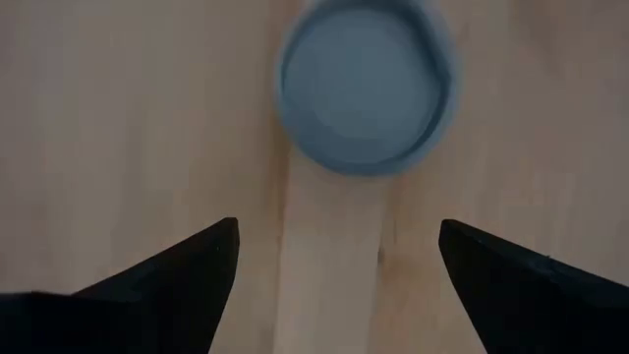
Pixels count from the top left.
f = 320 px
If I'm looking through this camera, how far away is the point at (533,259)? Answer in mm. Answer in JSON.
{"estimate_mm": 75}
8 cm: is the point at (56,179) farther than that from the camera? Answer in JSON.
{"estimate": true}
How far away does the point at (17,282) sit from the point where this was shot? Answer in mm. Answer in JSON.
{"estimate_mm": 143}
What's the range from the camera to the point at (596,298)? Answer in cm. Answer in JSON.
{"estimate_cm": 5.8}
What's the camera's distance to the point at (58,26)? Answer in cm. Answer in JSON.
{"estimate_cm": 13.0}
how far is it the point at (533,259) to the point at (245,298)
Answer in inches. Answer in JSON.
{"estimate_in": 4.9}
